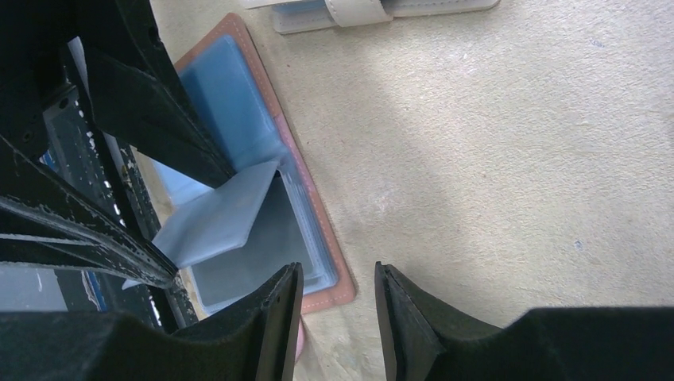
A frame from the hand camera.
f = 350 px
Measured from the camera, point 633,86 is twelve centimetres away.
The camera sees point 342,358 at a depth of eighteen centimetres.
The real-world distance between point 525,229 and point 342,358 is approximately eleven centimetres.
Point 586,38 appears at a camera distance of twelve centimetres.
